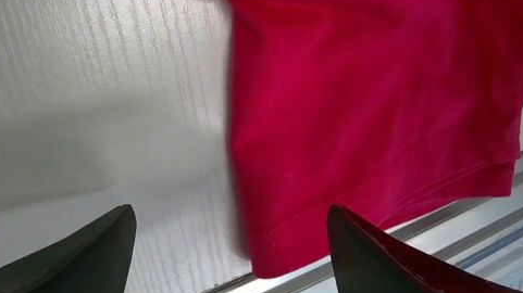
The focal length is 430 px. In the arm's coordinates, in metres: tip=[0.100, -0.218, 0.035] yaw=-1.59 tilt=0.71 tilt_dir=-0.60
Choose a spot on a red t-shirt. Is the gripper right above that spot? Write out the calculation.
Red t-shirt: at (387, 13)
Going straight down, the gripper lands at: (192, 187)
Gap right in the picture: about 0.075 m
Gap up in the picture: about 0.068 m
Picture right, in the arm's axes = (cos(yaw), sin(yaw)) = (cos(-1.59), sin(-1.59)) = (-0.019, -1.000)
Picture up, in the arm's axes = (-sin(yaw), cos(yaw)) = (1.000, -0.019)
Move = gap right * picture right + gap up * picture up = 0.075 * (-0.019, -1.000) + 0.068 * (1.000, -0.019) = (0.067, -0.076) m
Target = tip + move = (0.100, -0.218) + (0.067, -0.076) = (0.167, -0.294) m
Length of the move = sqrt(0.067^2 + (-0.076)^2) = 0.101 m
Lined up (within 0.02 m)? 0.101 >= 0.02, so no
